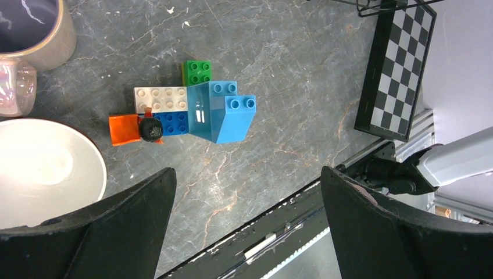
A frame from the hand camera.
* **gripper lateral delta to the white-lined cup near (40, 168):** Left by 234 mm
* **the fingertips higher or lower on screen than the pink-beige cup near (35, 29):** Lower
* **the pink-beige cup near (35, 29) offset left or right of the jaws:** Left by 228 mm
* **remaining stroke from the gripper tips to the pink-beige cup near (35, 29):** 183 mm
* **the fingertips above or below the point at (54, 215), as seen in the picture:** Above
